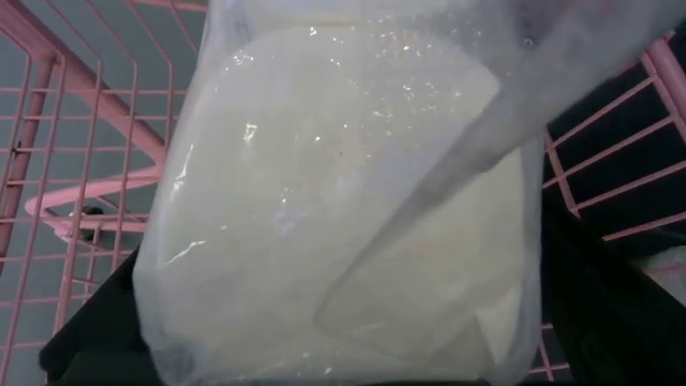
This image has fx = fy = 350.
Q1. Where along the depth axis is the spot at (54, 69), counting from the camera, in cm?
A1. 28.4 centimetres.

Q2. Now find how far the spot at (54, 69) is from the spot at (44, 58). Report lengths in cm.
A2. 1.3 centimetres.

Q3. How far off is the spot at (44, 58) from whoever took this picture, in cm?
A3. 27.2 centimetres.

